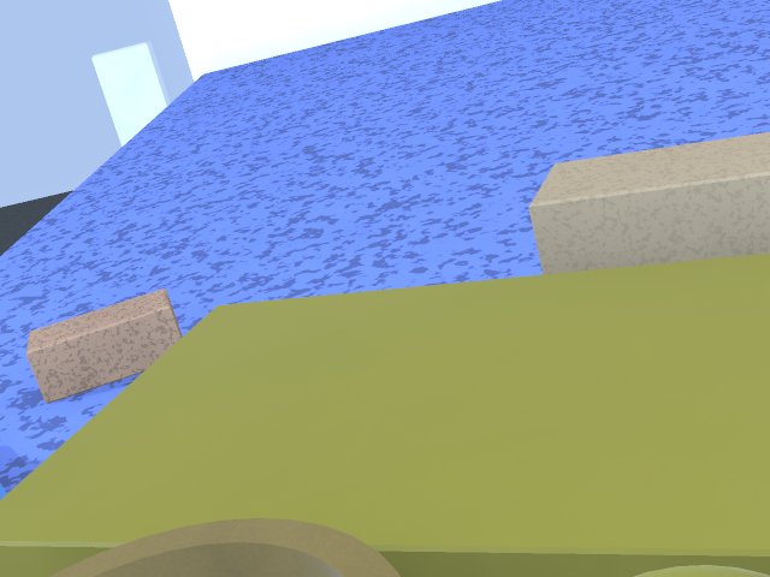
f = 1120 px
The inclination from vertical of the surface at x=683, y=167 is 90°.
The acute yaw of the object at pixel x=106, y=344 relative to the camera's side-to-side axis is 15°.
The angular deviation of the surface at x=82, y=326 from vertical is 89°.
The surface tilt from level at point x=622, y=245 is 90°.
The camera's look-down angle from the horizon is 20°.
